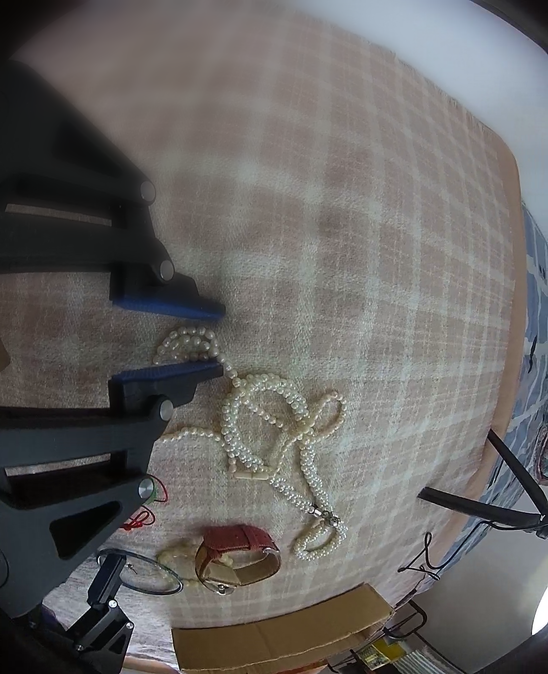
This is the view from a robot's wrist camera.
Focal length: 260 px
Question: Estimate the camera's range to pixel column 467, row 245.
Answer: Approximately 6.9 in

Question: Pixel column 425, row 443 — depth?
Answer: Approximately 7.3 in

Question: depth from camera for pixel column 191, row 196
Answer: Approximately 4.1 in

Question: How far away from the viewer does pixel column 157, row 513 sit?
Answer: Approximately 4.5 in

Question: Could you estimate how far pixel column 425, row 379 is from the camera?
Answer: Approximately 6.7 in

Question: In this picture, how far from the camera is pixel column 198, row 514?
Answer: Approximately 4.8 in

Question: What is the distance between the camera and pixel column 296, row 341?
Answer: Approximately 5.2 in

